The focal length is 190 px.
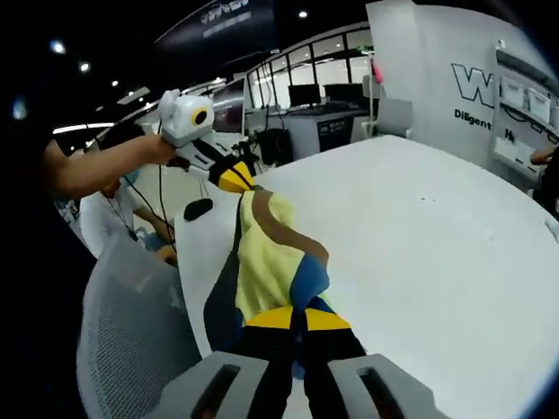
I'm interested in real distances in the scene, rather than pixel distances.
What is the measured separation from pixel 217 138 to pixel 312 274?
26.3 cm

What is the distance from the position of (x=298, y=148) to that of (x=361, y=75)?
82.65 inches

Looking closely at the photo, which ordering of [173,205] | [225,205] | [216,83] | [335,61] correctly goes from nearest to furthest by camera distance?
[225,205] → [173,205] → [335,61] → [216,83]

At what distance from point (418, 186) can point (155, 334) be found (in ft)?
2.368

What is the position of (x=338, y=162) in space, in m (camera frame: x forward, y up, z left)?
(0.672, 0.179, -0.218)

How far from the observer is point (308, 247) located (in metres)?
0.157

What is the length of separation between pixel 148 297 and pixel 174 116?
11.73 inches

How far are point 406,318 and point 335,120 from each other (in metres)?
2.325

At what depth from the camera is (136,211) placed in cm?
75.5

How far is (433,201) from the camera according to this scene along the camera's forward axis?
1.257 ft

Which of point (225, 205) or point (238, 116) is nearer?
point (225, 205)

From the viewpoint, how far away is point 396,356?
151 millimetres

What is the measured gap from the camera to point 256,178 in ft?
2.210

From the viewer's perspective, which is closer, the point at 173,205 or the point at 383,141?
the point at 383,141

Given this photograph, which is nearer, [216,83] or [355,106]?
[355,106]

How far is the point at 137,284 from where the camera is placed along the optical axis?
0.247 m

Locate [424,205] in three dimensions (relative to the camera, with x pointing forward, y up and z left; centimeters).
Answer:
(38.1, 1.6, -36.8)

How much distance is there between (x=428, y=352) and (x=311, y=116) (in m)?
2.295

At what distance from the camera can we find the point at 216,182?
0.266m

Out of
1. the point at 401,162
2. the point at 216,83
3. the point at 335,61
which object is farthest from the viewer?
the point at 216,83

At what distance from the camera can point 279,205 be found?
219mm

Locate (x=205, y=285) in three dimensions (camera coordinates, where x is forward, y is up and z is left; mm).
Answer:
(317, -140, 142)

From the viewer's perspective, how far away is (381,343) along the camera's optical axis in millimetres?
175
